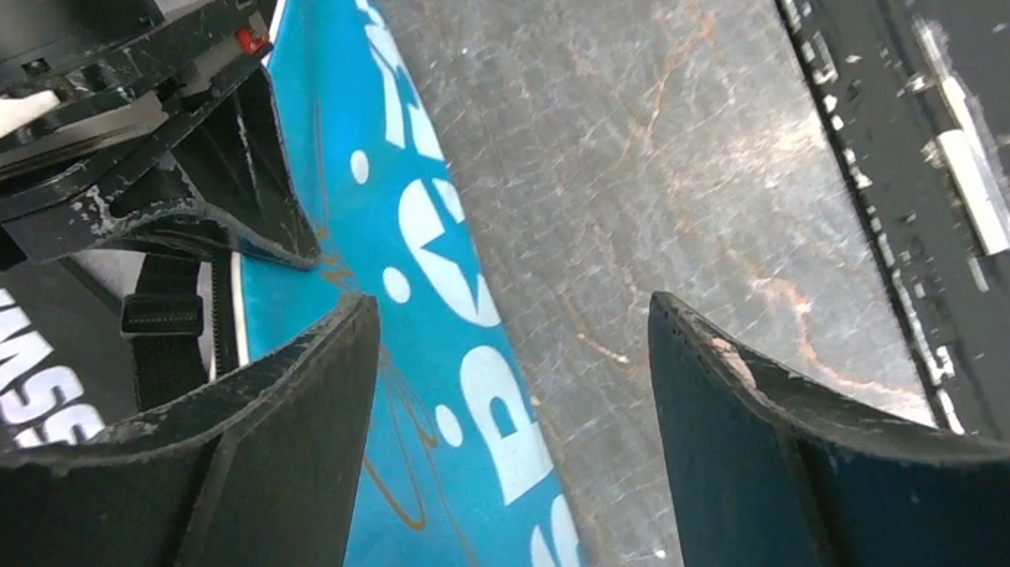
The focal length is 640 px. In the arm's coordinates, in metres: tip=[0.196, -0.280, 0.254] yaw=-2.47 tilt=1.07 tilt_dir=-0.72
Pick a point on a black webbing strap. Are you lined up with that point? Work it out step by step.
Black webbing strap: at (163, 308)
Spot straight below the gripper: (642, 320)
Offset right in the image ~ -0.124 m
Offset up in the image ~ 0.001 m
Image right, in the arm's axes = (cos(yaw), sin(yaw)) = (cos(-2.47), sin(-2.47)) = (-0.783, -0.622)
Image up, in the arm's axes = (-sin(yaw), cos(yaw)) = (0.622, -0.783)
Move = offset right * image right + offset up * image up = -0.124 * (-0.783, -0.622) + 0.001 * (0.622, -0.783) = (0.098, 0.076) m
Goal = tip + move = (0.196, -0.280) + (0.098, 0.076) = (0.294, -0.204) m
Length of the move = sqrt(0.098**2 + 0.076**2) = 0.124 m
Lined up (within 0.02 m)? 0.124 >= 0.02, so no
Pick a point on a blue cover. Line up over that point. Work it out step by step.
Blue cover: at (462, 506)
Spot straight below the gripper: (642, 320)
Offset right in the image ~ -0.056 m
Offset up in the image ~ -0.075 m
Image right, in the arm's axes = (cos(yaw), sin(yaw)) = (cos(-2.47), sin(-2.47)) = (-0.783, -0.622)
Image up, in the arm's axes = (-sin(yaw), cos(yaw)) = (0.622, -0.783)
Move = offset right * image right + offset up * image up = -0.056 * (-0.783, -0.622) + (-0.075) * (0.622, -0.783) = (-0.003, 0.094) m
Goal = tip + move = (0.196, -0.280) + (-0.003, 0.094) = (0.193, -0.186) m
Length of the move = sqrt((-0.003)**2 + 0.094**2) = 0.094 m
Lined up to begin with (within 0.02 m)? 0.094 >= 0.02, so no
